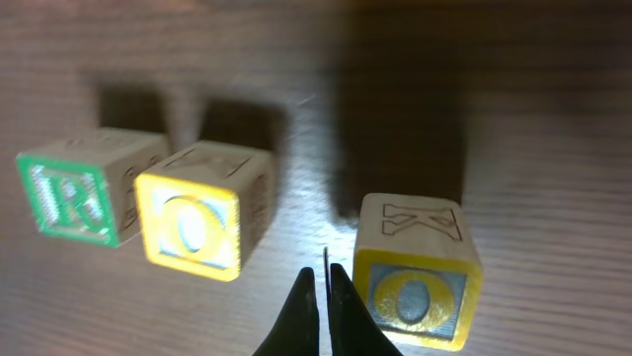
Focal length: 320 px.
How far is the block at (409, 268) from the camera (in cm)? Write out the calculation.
Actual size: about 3.0 cm
Edges: (354, 260), (481, 280)
Size in the image = sqrt((481 - 354)^2 + (280 - 260)^2) = 129 px
Distance = focal length * actual size / size in the image = 320 * 3.0 / 129 = 7.4 cm
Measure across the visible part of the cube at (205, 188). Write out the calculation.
Actual size: about 4.1 cm
Edges: (191, 272), (213, 142)
Size in the image = sqrt((213 - 191)^2 + (272 - 142)^2) = 132 px
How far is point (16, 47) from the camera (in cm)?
11.5
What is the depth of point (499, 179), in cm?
9.3
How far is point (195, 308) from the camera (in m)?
0.146
